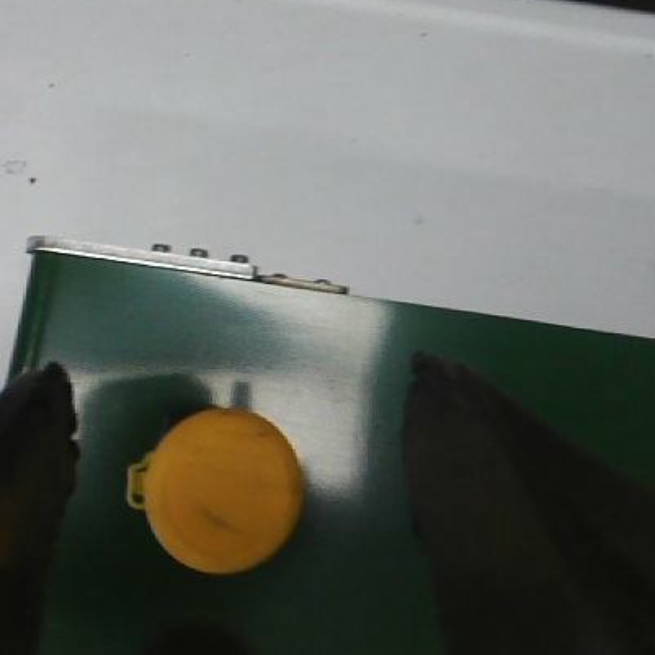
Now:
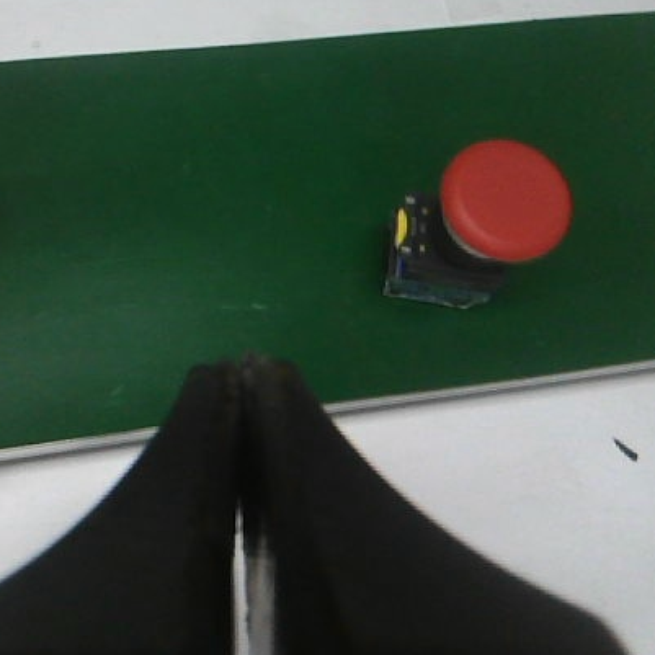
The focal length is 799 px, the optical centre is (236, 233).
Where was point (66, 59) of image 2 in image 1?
[516, 325]
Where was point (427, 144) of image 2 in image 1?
out of view
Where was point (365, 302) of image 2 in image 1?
out of view
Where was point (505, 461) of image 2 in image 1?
out of view
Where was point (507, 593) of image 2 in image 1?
on the gripper
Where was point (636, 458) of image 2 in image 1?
out of view
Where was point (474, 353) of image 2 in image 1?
out of view
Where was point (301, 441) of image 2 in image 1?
on the gripper
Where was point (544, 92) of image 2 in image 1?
out of view
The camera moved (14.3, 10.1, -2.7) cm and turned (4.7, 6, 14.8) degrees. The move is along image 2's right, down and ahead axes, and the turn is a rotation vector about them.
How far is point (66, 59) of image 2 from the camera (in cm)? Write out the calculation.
Same point in image 1: (516, 325)
Lens distortion: small
Without the rotation = (516, 325) rotated by (-4.7, -6, -14.8) degrees = (450, 325)
Parallax in x = 450 - 66 = 384 px
Pixels from centre = 450 - 236 = 214 px
Depth = (focal length · move right - pixels from centre · move ahead) / parallax = (799 · 14.3 - 214 · (-2.7)) / 384 = (11425.7 - (-577.8)) / 384 = 12003.5 / 384 = 31.3 cm
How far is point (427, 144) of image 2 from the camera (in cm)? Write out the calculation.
Same point in image 1: out of view, so can't triangulate
Estimated depth ≈ 32.0 cm
